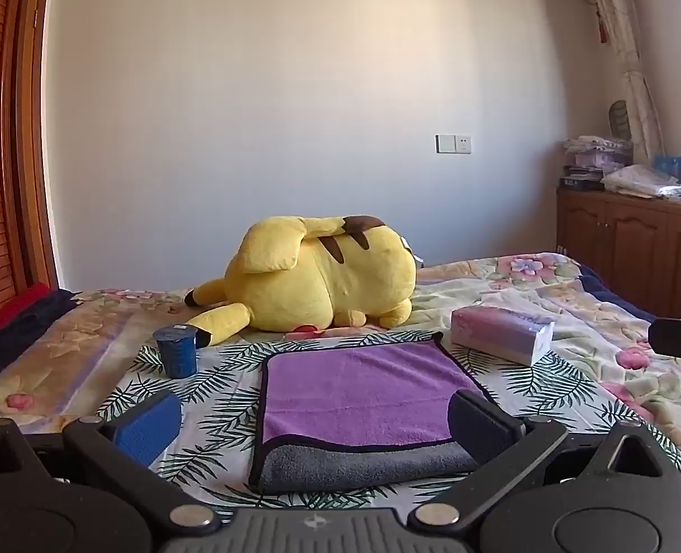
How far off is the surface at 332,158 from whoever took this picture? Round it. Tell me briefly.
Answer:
About 1.80 m.
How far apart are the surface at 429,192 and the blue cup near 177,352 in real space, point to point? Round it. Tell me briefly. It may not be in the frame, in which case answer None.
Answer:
Looks like 1.54 m.
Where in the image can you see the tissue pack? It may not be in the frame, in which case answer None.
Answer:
504,335
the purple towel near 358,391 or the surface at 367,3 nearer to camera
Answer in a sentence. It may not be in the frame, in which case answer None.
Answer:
That would be the purple towel near 358,391.
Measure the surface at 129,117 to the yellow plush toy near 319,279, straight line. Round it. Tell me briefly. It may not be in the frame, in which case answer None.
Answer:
Just about 1.43 m.
